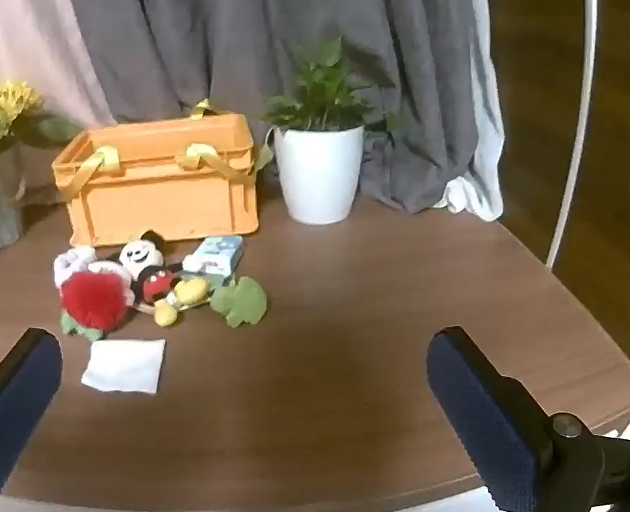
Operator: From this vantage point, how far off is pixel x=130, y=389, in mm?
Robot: 393
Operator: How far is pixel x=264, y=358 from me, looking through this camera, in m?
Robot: 0.446
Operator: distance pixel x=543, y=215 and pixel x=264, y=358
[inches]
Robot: 16.7
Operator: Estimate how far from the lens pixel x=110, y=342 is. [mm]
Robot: 441
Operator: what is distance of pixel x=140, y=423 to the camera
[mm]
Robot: 362
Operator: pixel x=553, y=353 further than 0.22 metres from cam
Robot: Yes.
